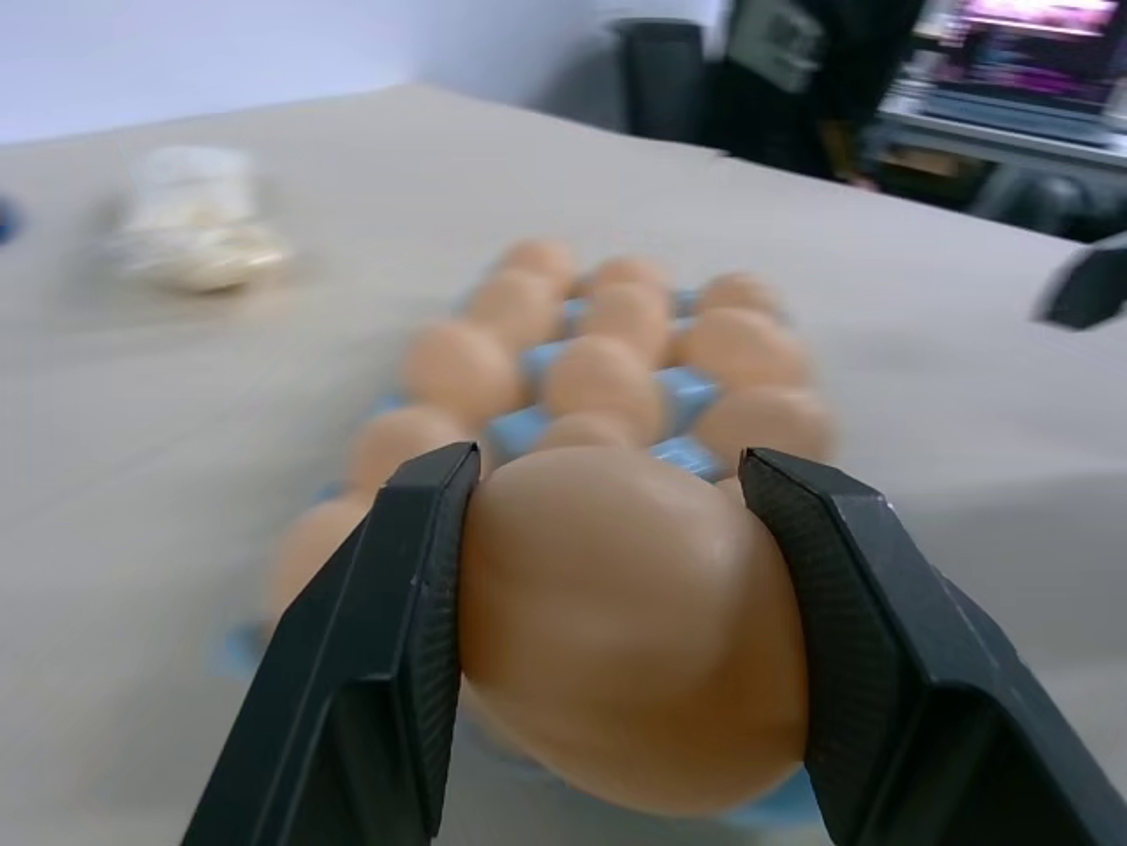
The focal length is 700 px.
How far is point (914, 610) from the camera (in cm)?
6.4
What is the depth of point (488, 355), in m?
0.230
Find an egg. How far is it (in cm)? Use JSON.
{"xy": [596, 374], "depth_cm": 22.0}
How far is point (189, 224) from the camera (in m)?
0.331
